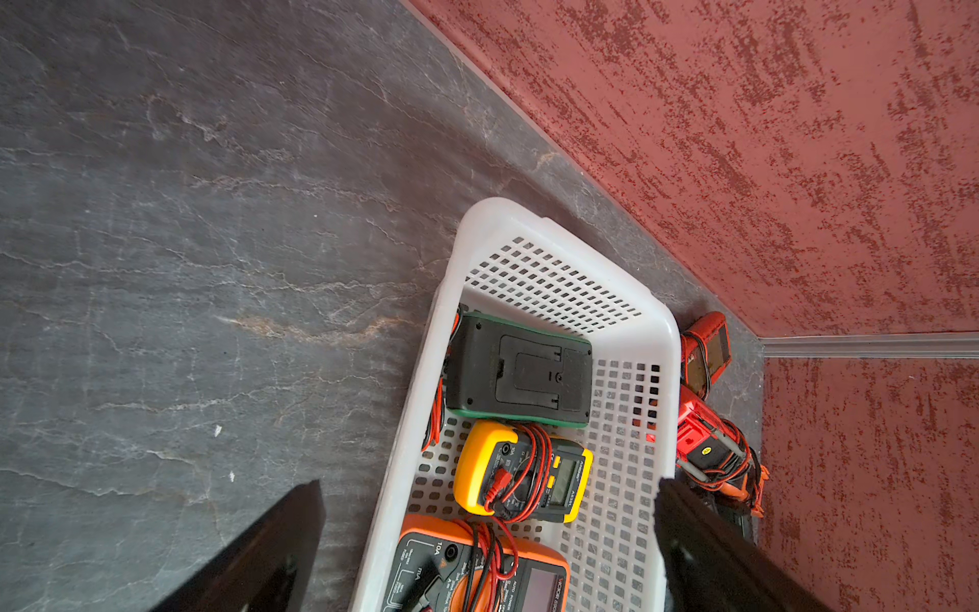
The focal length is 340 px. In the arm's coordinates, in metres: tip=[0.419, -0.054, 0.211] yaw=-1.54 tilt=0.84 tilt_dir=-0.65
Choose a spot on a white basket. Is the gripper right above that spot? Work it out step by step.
White basket: pixel (419, 423)
Where the gripper would land: (333, 413)
Gap right in the image ≈ 0.020 m
Gap up in the image ≈ 0.005 m, after correcting for the viewing angle (in raw pixels, the point is below the landing spot)
Image right, in the arm's axes = (cos(yaw), sin(yaw)) = (cos(-1.54), sin(-1.54)) = (0.031, -1.000)
Image up, in the arm's axes = (-sin(yaw), cos(yaw)) = (1.000, 0.031)
Move = gap right × image right + gap up × image up = 0.020 × (0.031, -1.000) + 0.005 × (1.000, 0.031) = (0.006, -0.020) m
New position = tip + move = (0.419, -0.054) + (0.006, -0.020) = (0.425, -0.074) m
Length of the move = √(0.006² + (-0.020)²) = 0.021 m
Lined up (within 0.02 m)? 0.021 ≥ 0.02, so no
